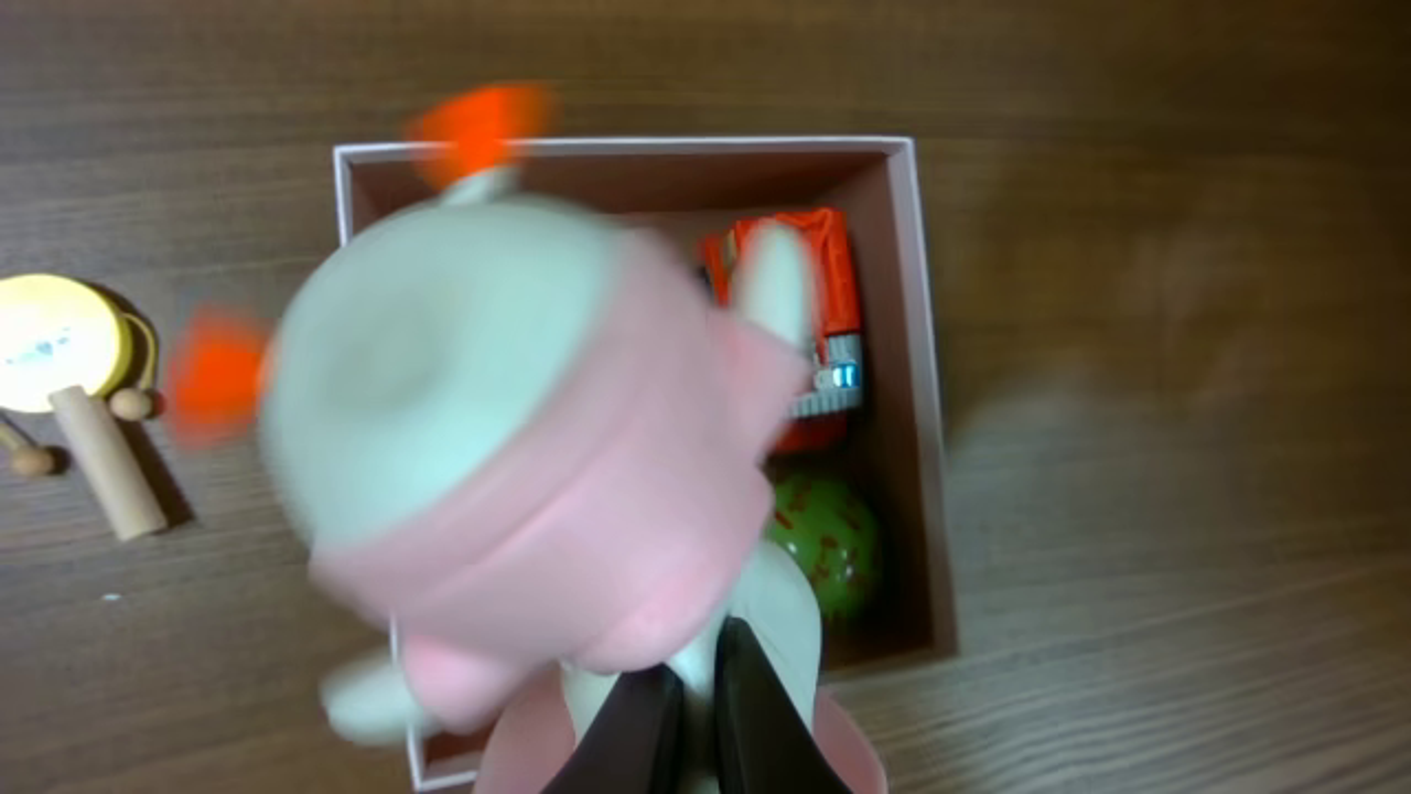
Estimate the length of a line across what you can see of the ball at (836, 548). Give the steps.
Real size ≈ 6.0 cm
Edges: (785, 474), (870, 598)
Size in the image = √((870 - 785)² + (598 - 474)²) = 150 px
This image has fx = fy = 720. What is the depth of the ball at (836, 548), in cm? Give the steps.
Depth = focal length · real size / size in the image = 720 · 6.0 / 150 = 28.8 cm
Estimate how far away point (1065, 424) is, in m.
0.387
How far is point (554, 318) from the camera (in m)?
0.081
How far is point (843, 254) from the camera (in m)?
0.273
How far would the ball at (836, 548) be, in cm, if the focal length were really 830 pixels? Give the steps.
Depth = focal length · real size / size in the image = 830 · 6.0 / 150 = 33.2 cm
